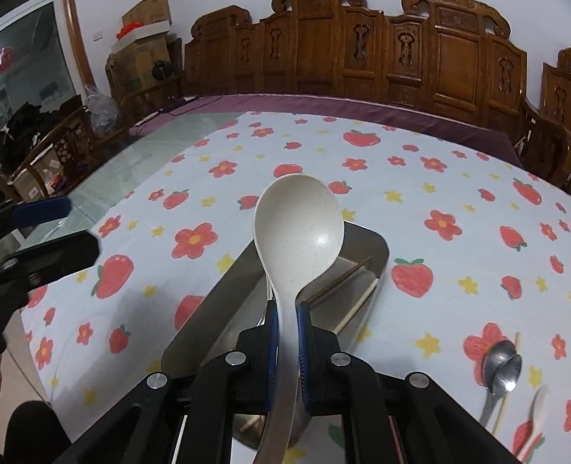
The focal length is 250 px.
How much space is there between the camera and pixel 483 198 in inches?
12.93

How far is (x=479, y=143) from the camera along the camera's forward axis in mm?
703

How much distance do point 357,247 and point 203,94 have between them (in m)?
1.79

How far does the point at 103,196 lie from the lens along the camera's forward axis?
0.50 m

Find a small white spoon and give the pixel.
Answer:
(536, 414)

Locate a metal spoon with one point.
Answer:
(503, 369)

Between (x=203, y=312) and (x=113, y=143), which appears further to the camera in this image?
(x=113, y=143)

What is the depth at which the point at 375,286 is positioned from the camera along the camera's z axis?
0.793ft

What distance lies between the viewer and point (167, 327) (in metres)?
0.24

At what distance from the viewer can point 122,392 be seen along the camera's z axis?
185 mm

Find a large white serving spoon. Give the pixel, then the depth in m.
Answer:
[299, 225], 0.139 m

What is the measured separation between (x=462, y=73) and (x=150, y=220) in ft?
4.19

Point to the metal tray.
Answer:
(202, 315)

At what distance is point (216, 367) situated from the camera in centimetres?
7.0

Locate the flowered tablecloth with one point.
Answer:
(433, 184)

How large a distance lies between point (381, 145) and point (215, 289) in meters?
0.43

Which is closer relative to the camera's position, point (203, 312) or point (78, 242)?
point (78, 242)

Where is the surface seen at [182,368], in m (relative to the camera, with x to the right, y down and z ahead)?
(-0.089, 0.116, 0.183)

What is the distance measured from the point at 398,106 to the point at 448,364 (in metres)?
1.15

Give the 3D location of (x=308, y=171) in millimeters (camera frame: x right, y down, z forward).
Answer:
(40, -102, 422)

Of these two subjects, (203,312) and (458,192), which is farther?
(458,192)

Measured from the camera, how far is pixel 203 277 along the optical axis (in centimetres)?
28.6
